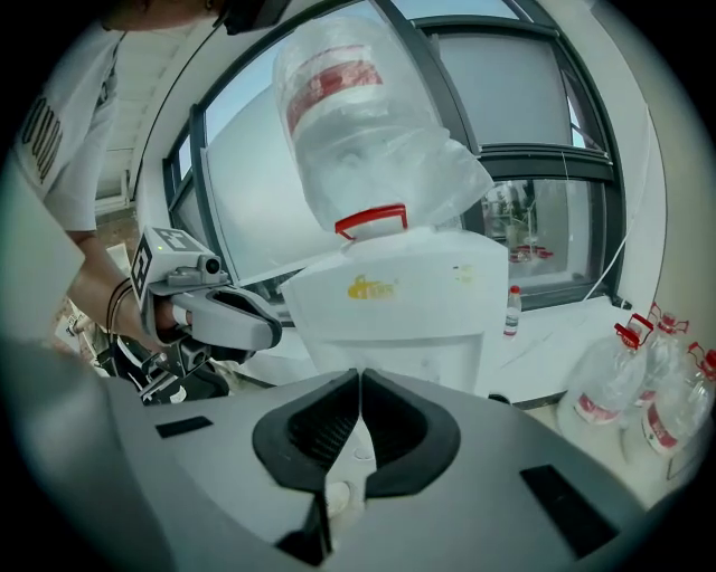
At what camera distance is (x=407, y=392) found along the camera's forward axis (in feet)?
0.229

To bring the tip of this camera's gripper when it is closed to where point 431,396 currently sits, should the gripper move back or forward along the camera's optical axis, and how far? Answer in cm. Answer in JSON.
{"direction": "back", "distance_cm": 4.2}

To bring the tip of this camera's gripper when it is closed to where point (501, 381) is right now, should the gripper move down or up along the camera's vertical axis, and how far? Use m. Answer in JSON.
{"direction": "down", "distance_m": 0.257}

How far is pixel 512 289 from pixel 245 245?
1.570 meters

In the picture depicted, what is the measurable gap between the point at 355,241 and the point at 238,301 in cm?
17.4

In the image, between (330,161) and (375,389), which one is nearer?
(375,389)

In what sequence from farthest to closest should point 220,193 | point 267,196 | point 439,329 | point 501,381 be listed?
point 220,193
point 267,196
point 501,381
point 439,329

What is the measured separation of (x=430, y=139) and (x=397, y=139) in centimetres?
4.0

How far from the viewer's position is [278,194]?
34.34 inches

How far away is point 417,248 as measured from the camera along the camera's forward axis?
18.1 centimetres

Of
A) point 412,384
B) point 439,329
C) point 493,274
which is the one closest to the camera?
point 412,384

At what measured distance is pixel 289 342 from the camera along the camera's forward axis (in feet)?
3.321

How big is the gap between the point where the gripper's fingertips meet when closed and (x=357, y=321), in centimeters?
11.0

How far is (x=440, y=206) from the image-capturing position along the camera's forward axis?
0.196m

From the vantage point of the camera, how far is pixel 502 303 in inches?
6.16

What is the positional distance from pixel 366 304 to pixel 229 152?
152.3cm

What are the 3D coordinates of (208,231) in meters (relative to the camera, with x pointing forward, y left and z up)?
(1.079, 1.243, 0.448)

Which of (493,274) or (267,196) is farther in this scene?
(267,196)

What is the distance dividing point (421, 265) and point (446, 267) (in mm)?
27

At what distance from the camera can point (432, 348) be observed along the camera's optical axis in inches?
8.07

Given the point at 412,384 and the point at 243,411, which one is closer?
the point at 243,411

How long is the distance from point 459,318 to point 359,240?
169mm

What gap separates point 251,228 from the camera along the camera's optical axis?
103.1cm

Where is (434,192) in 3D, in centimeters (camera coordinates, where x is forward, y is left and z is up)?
(18.5, -9.3, 11.7)

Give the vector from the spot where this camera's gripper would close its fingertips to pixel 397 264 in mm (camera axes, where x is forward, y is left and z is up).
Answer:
(71, -48, 77)

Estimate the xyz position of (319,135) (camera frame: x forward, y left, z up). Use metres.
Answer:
(0.182, 0.055, 0.206)

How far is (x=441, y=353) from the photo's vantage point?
0.204 meters
